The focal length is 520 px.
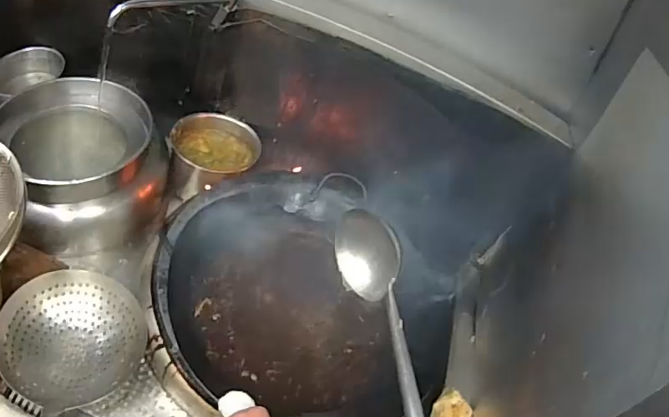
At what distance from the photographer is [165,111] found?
3.395 ft

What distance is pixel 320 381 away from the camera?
69.8cm

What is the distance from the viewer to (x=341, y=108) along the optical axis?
0.949 m

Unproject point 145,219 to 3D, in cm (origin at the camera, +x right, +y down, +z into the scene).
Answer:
(-34.3, 1.2, 89.7)

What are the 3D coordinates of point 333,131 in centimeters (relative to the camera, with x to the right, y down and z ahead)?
(-0.1, -14.8, 97.0)

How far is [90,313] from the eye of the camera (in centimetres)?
73.0

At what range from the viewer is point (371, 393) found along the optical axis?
72.4 cm

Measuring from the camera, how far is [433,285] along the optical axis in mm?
834

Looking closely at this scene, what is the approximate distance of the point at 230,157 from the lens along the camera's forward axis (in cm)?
99.9

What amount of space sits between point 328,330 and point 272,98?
0.467 metres

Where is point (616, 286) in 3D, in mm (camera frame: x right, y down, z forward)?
(362, 81, 583)

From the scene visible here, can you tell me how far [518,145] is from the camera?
889 millimetres

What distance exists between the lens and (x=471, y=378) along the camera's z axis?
0.873 meters
